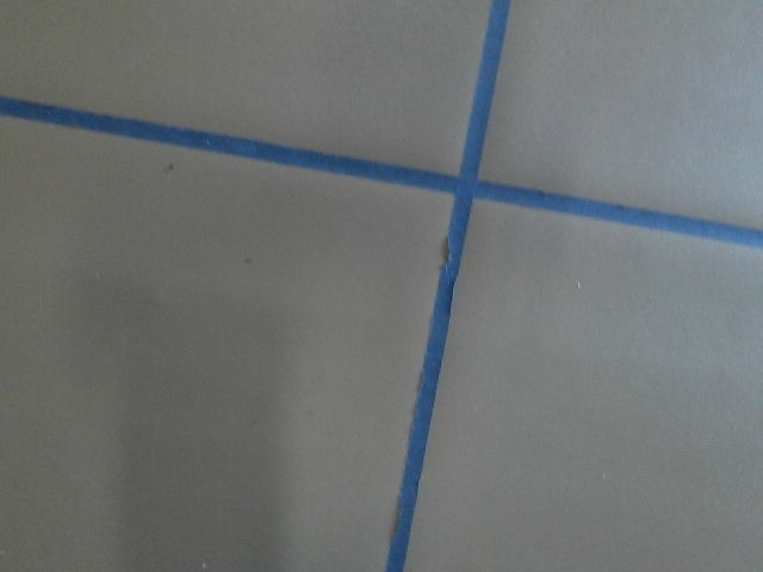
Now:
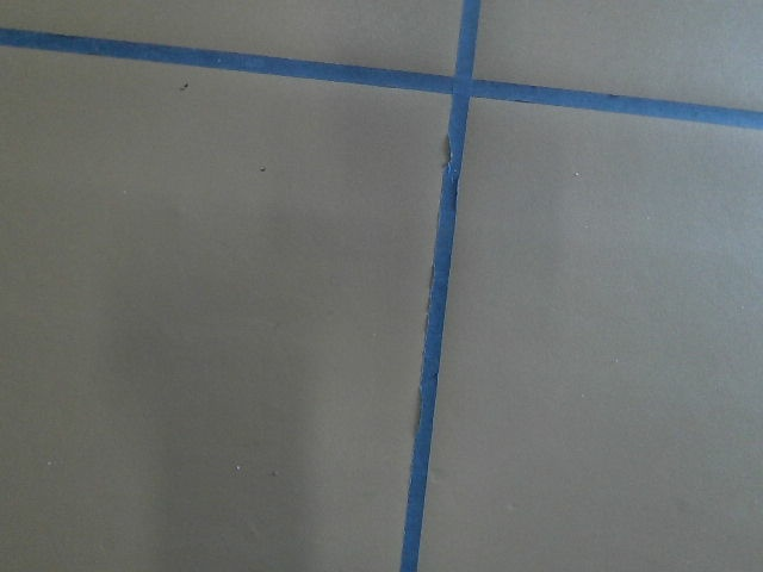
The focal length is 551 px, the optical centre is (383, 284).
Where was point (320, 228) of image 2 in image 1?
[306, 326]
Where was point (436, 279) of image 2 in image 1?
[425, 385]
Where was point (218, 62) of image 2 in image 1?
[208, 144]
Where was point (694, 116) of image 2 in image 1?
[704, 231]
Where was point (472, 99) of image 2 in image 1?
[475, 200]
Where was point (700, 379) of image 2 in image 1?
[685, 499]
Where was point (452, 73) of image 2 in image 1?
[456, 172]
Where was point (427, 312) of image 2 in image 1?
[413, 419]
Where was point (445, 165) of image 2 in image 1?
[442, 267]
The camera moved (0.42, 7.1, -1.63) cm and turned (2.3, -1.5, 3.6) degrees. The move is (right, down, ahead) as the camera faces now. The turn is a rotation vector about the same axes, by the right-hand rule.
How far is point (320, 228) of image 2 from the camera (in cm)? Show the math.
Same point in image 1: (306, 326)
Lens distortion: small
With the camera's turn undone = (306, 326) rotated by (-2.3, 1.5, -3.6) degrees = (324, 352)
Disparity in y = 352 - 228 = 124 px
Pixels from centre = 352 - 284 = 68 px
Depth = (focal length * move down - pixels from centre * move ahead) / disparity = (551 * 7.1 - 68 * (-1.63)) / 124 = (3912.1 - (-110.84)) / 124 = 4022.94 / 124 = 32.4 cm
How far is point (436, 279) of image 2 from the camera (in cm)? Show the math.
Same point in image 1: (425, 385)
Lens distortion: small
With the camera's turn undone = (425, 385) rotated by (-2.3, 1.5, -3.6) degrees = (447, 405)
Disparity in y = 405 - 279 = 126 px
Pixels from centre = 405 - 284 = 121 px
Depth = (focal length * move down - pixels from centre * move ahead) / disparity = (551 * 7.1 - 121 * (-1.63)) / 126 = (3912.1 - (-197.23)) / 126 = 4109.33 / 126 = 32.6 cm
